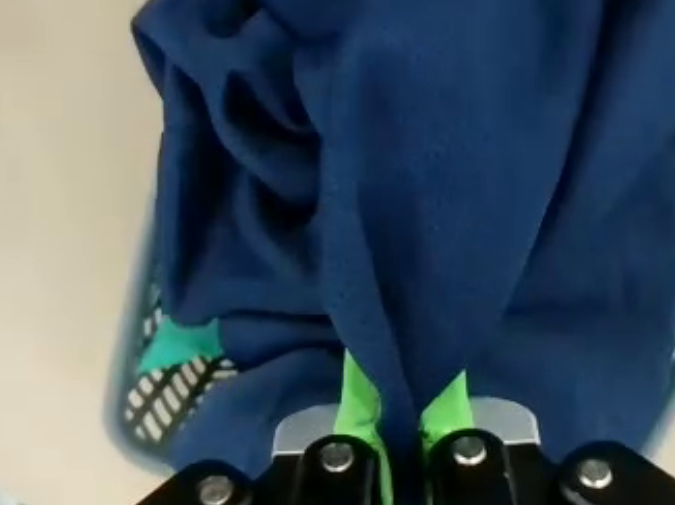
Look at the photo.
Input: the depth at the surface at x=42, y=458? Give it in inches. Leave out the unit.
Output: 18.8
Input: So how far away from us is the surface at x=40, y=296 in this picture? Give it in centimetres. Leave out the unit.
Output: 43.7
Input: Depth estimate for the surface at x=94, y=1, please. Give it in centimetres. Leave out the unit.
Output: 37.9
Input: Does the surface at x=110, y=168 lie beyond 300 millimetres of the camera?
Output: yes
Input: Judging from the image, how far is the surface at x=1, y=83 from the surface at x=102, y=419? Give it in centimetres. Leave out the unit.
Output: 21.3
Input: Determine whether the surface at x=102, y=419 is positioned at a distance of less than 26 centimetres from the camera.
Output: no
